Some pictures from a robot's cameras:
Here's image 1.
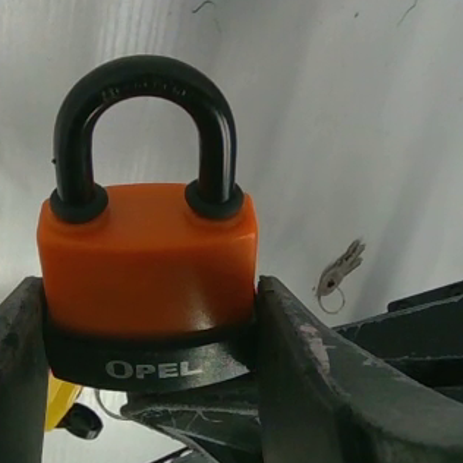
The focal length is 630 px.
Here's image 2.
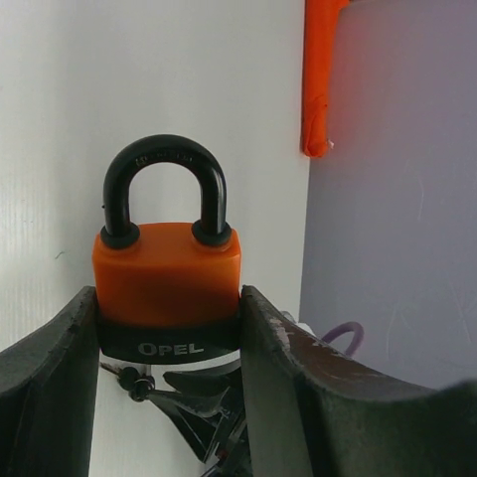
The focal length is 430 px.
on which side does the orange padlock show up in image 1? left
